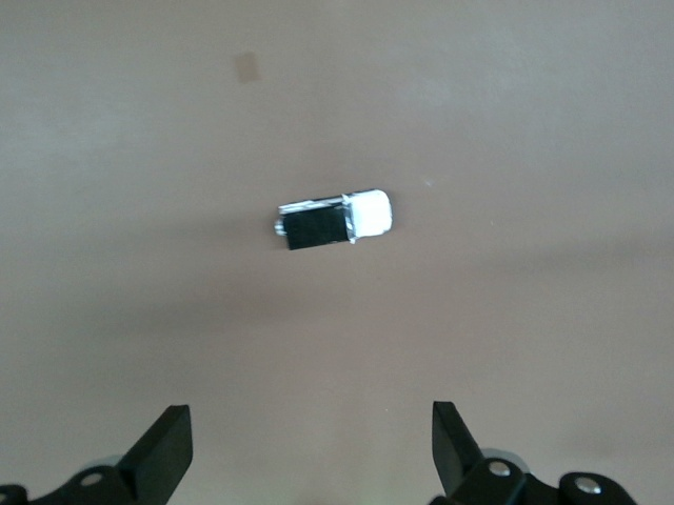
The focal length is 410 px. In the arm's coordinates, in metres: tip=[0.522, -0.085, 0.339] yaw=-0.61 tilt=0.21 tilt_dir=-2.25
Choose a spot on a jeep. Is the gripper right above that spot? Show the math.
Jeep: pixel (334, 220)
Spot straight below the gripper: (334, 228)
Error right in the picture ~ 0.000 m
Error up in the picture ~ 0.011 m
Picture right, in the arm's axes = (cos(yaw), sin(yaw)) = (cos(-0.61), sin(-0.61)) = (0.820, -0.573)
Picture up, in the arm's axes = (-sin(yaw), cos(yaw)) = (0.573, 0.820)
Move = error right * picture right + error up * picture up = 0.000 * (0.820, -0.573) + 0.011 * (0.573, 0.820) = (0.006, 0.009) m
New position = tip + move = (0.522, -0.085) + (0.006, 0.009) = (0.528, -0.076) m
Distance to move = sqrt(0.006**2 + 0.009**2) = 0.011 m
Lined up (within 0.02 m)? 0.011 < 0.02, so yes
